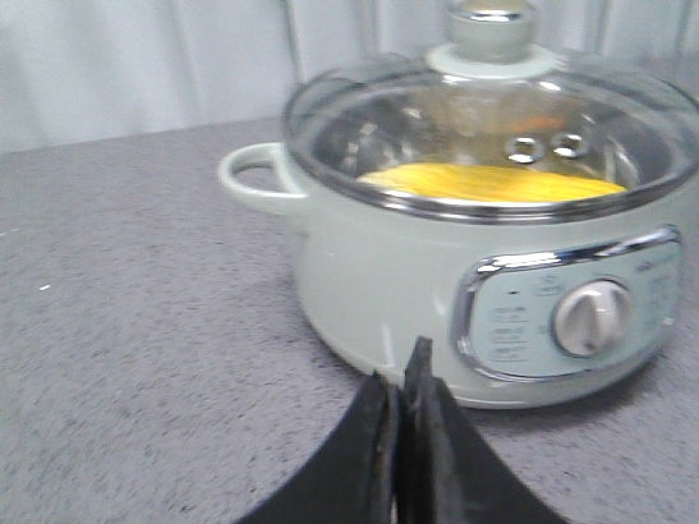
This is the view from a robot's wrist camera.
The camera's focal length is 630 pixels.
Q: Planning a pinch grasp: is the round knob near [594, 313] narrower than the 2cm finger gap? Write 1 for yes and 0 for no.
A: 0
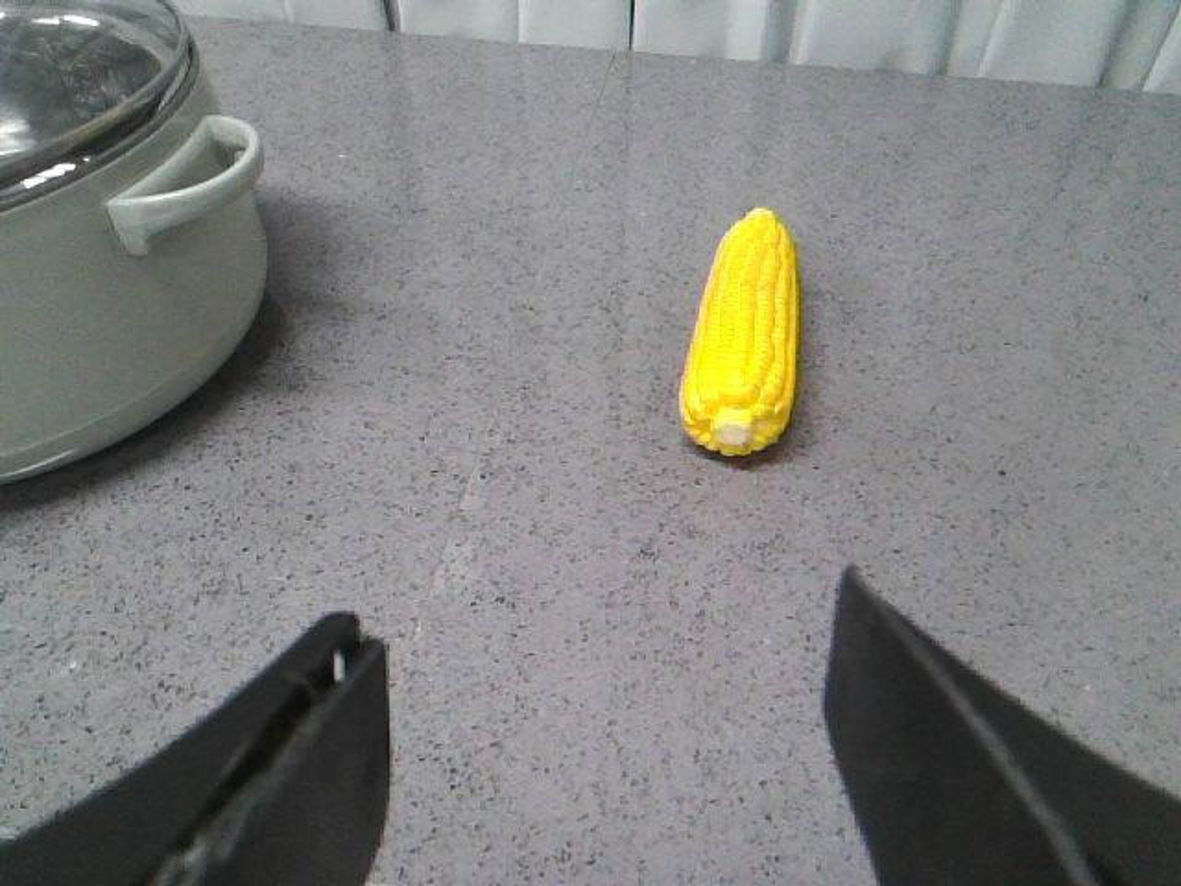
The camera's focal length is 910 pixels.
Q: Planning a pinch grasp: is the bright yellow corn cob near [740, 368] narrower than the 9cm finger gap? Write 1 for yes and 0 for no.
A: 1
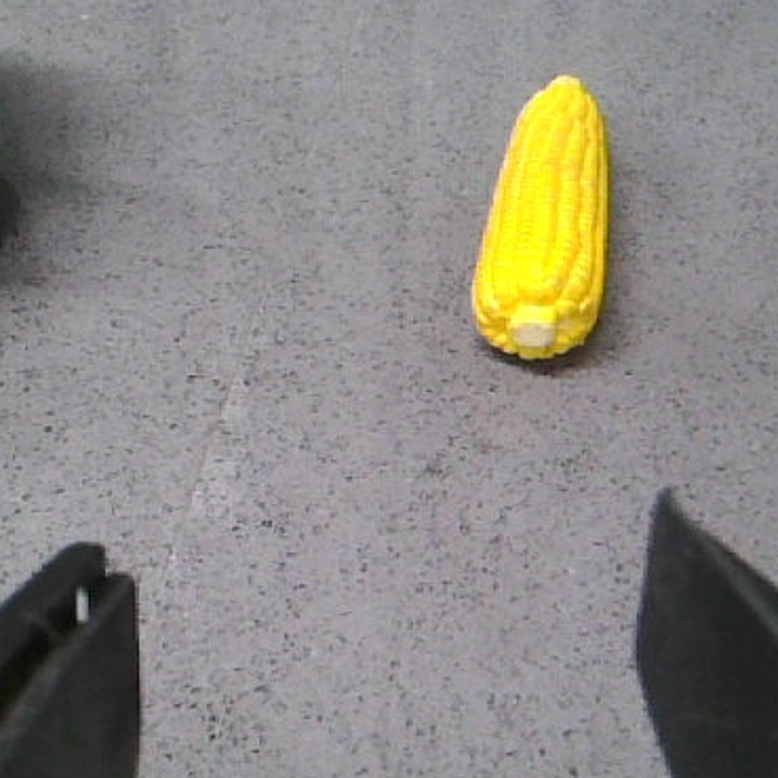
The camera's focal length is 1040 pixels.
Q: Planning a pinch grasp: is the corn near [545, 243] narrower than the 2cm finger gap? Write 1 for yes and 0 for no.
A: 0
